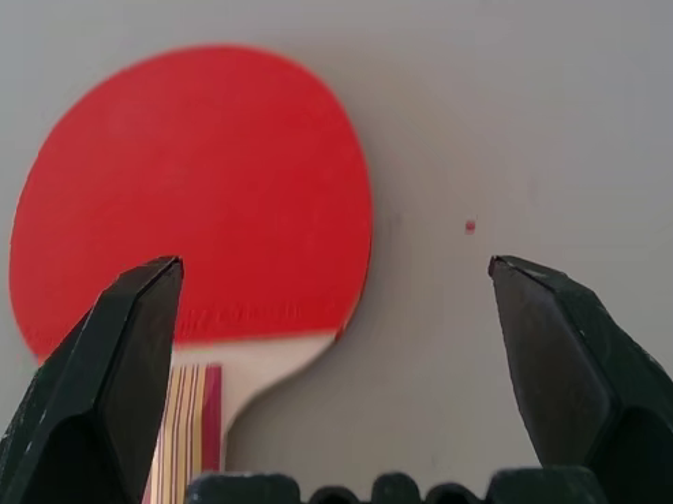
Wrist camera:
Q: Distance of the spot at pixel (299, 153) from the lens? A rough figure will do. Spell it out.
A: Twenty-three centimetres
Q: Distance of the spot at pixel (129, 463) from the lens? A rough figure will do. Spell it out.
A: Eight centimetres
Q: Distance of the spot at pixel (623, 501) from the lens? A rough figure will do. Spell it out.
A: Eight centimetres
